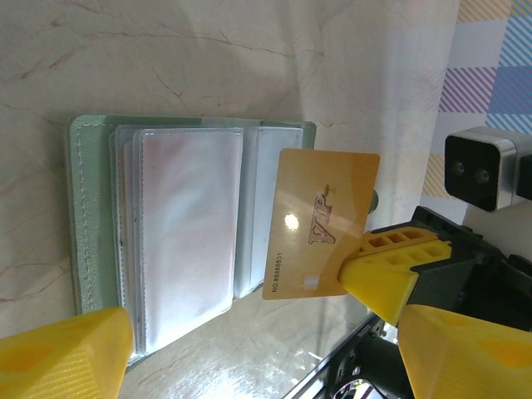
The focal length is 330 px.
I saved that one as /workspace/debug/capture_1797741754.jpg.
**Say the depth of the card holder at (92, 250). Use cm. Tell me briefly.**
11.4 cm or so.

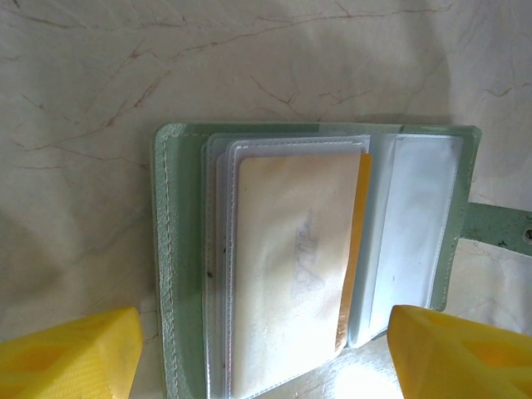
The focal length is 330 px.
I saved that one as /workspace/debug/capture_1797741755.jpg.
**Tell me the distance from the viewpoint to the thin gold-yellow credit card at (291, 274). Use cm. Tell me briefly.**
Depth: 11.2 cm.

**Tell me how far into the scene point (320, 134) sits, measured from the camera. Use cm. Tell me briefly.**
Close to 11.6 cm.

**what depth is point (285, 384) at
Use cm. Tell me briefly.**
Approximately 14.5 cm.

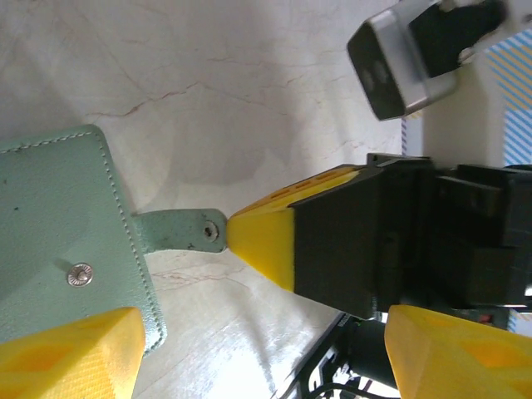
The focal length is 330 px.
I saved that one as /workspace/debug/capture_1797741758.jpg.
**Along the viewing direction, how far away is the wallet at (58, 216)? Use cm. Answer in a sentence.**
Its depth is about 12.7 cm.

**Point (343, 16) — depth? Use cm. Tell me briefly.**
Maybe 32.5 cm.

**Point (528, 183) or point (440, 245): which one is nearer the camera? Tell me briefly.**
Closer: point (528, 183)

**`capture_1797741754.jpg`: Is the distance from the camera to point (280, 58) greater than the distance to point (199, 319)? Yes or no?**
yes

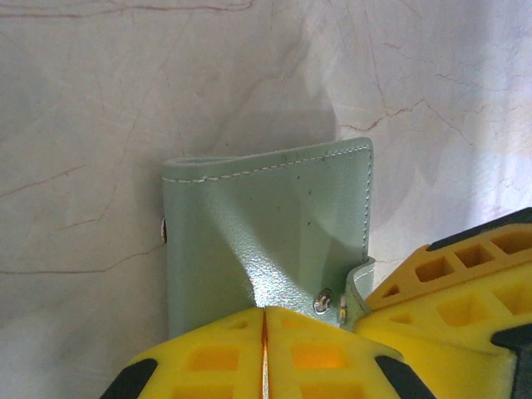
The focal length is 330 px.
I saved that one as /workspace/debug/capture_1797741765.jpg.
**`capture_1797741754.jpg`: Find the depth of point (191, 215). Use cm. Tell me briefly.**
Estimated at 13.9 cm.

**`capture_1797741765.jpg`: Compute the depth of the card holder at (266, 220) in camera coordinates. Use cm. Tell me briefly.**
8.4 cm, roughly.

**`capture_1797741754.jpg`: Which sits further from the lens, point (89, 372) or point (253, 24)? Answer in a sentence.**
Point (253, 24) lies farther out.

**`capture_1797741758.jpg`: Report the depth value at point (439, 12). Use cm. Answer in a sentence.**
I'd estimate 11.3 cm.

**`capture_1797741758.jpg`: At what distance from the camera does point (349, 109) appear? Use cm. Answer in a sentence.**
The camera is 35.1 cm from point (349, 109).

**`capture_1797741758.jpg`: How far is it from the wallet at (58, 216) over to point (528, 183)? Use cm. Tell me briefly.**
Looks like 16.2 cm.

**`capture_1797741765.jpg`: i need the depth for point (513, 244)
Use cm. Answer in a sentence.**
I'd say 9.8 cm.

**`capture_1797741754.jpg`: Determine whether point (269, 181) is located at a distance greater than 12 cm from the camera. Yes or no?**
yes

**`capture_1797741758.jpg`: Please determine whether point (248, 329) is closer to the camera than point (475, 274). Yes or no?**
no

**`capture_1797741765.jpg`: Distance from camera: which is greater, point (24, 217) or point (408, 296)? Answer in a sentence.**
Point (408, 296) is farther.

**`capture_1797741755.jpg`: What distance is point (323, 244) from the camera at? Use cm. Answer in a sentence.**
The camera is 11.7 cm from point (323, 244).

